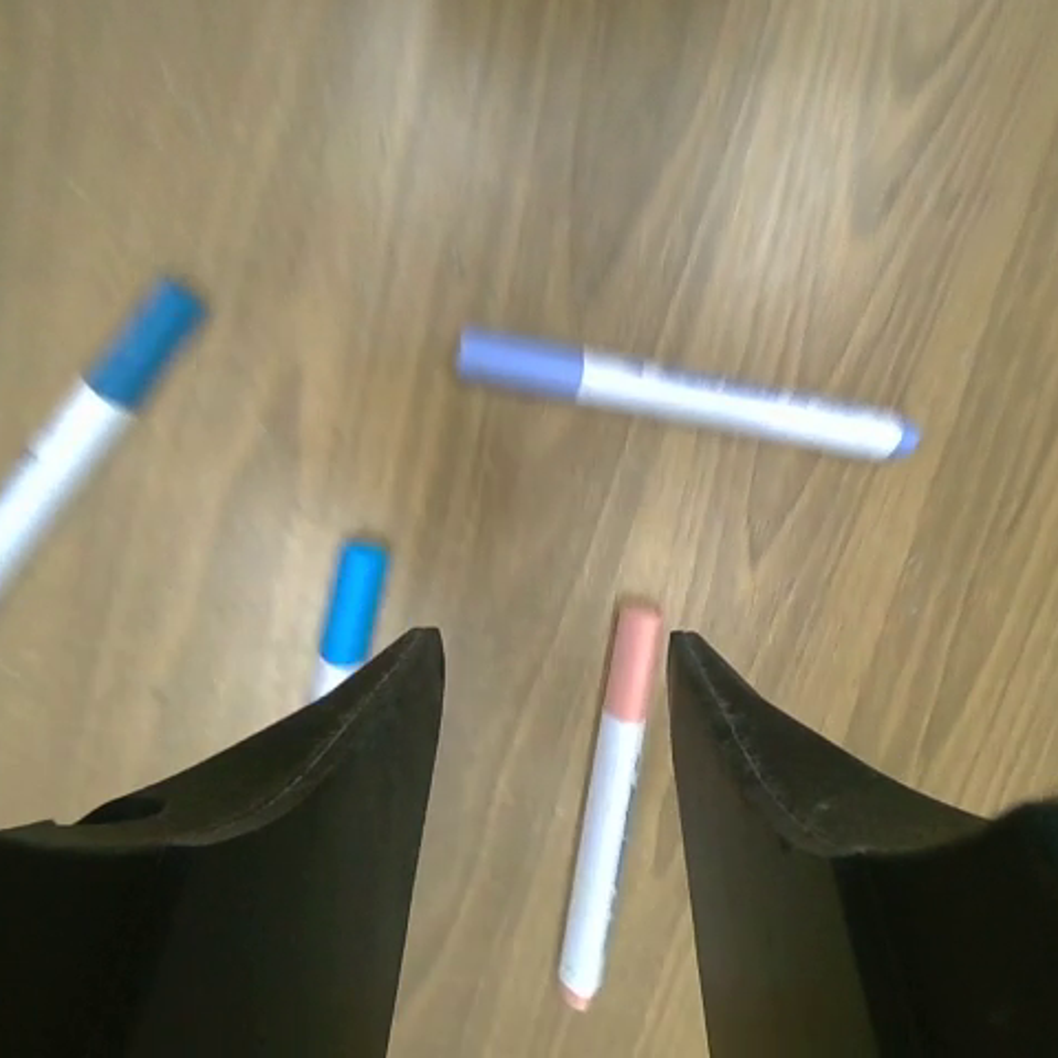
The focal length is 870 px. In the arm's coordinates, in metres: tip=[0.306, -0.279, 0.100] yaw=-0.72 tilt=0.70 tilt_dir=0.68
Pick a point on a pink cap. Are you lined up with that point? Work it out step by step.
Pink cap: pixel (640, 622)
Spot straight below the gripper: (523, 551)
Offset right in the image ≈ 0.031 m
Offset up in the image ≈ -0.019 m
Image right, in the arm's axes = (cos(yaw), sin(yaw)) = (cos(-0.72), sin(-0.72)) = (0.752, -0.659)
Image up, in the arm's axes = (-sin(yaw), cos(yaw)) = (0.659, 0.752)
Move = offset right × image right + offset up × image up = 0.031 × (0.752, -0.659) + (-0.019) × (0.659, 0.752) = (0.011, -0.035) m
Goal = tip + move = (0.306, -0.279) + (0.011, -0.035) = (0.317, -0.314) m
Distance to move = √(0.011² + (-0.035)²) = 0.037 m
Lined up (within 0.02 m)? 0.037 ≥ 0.02, so no
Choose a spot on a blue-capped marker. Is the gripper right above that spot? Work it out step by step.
Blue-capped marker: pixel (87, 428)
Spot straight below the gripper: (523, 551)
Offset right in the image ≈ -0.101 m
Offset up in the image ≈ 0.035 m
Image right, in the arm's axes = (cos(yaw), sin(yaw)) = (cos(-0.72), sin(-0.72)) = (0.752, -0.659)
Image up, in the arm's axes = (-sin(yaw), cos(yaw)) = (0.659, 0.752)
Move = offset right × image right + offset up × image up = -0.101 × (0.752, -0.659) + 0.035 × (0.659, 0.752) = (-0.053, 0.093) m
Goal = tip + move = (0.306, -0.279) + (-0.053, 0.093) = (0.253, -0.186) m
Distance to move = √((-0.053)² + 0.093²) = 0.107 m
Lined up (within 0.02 m)? 0.107 ≥ 0.02, so no
